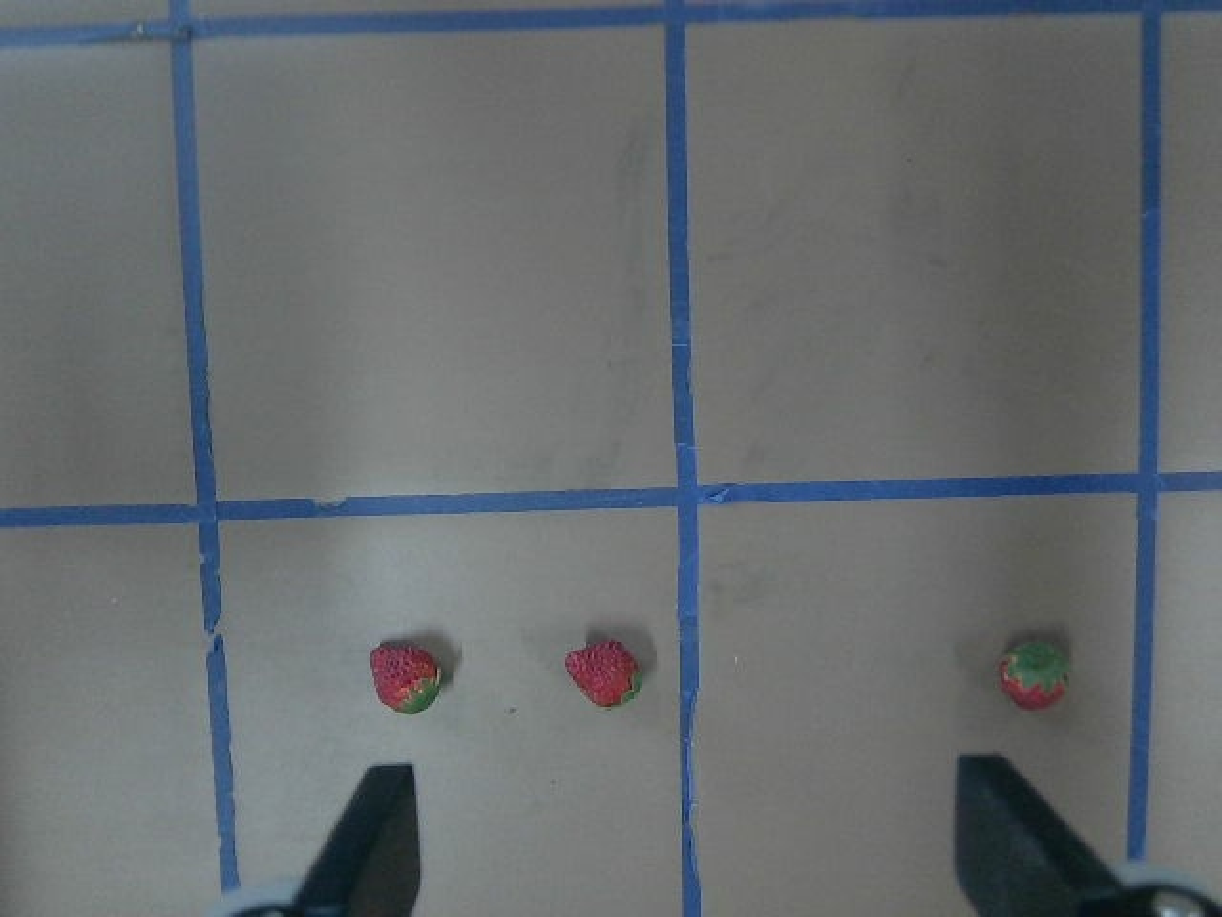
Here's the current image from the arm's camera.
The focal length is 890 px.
**The strawberry at (604, 669) — how wide is it in reality (centimeters)?**
3.0

**I want to know how far the strawberry at (604, 669) is from the camera. In centimeters, please.**
42.9

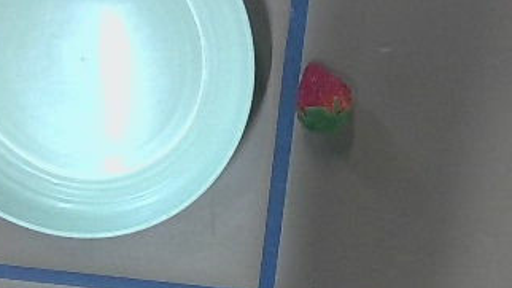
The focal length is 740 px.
**I want to know how far the strawberry is from the camera. In centimeters, please.**
39.9

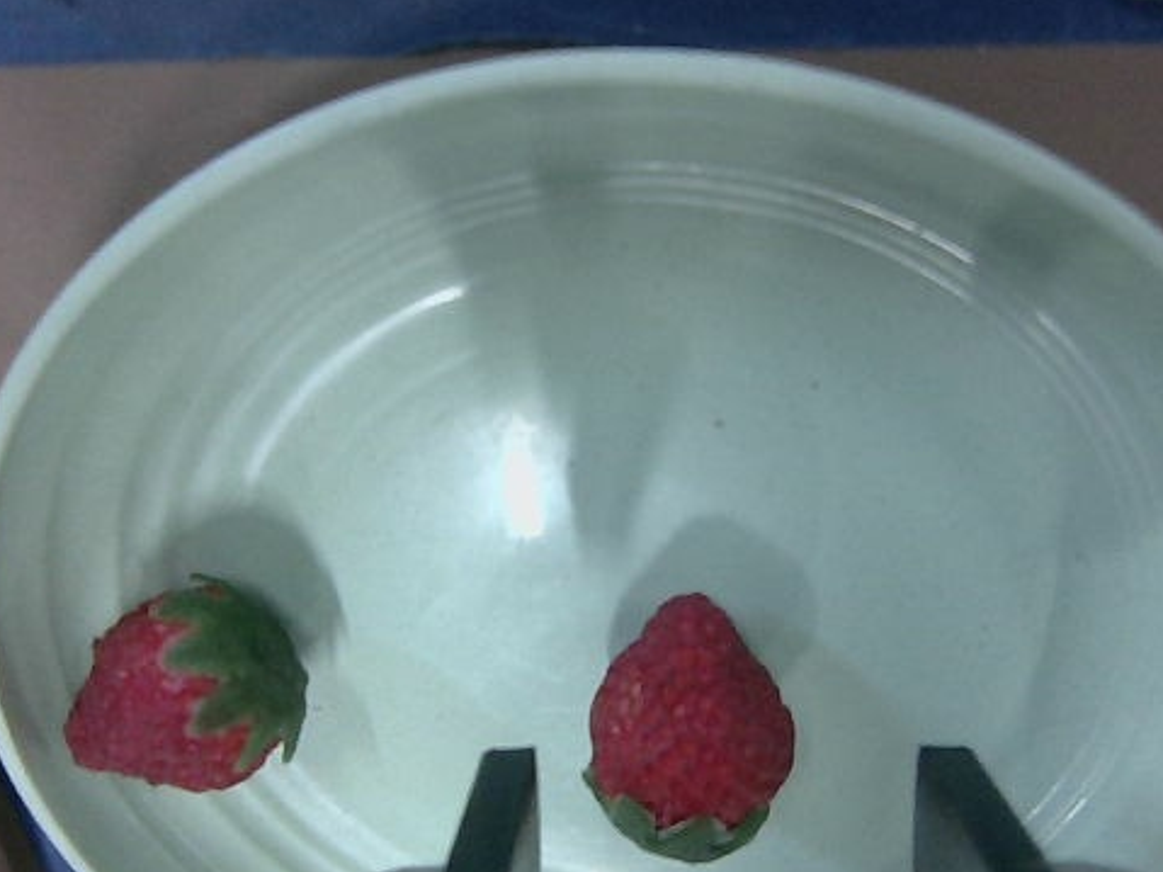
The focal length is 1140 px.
**I want to know how far the strawberry at (188, 698) is from the camera. In centimeters, please.**
16.1

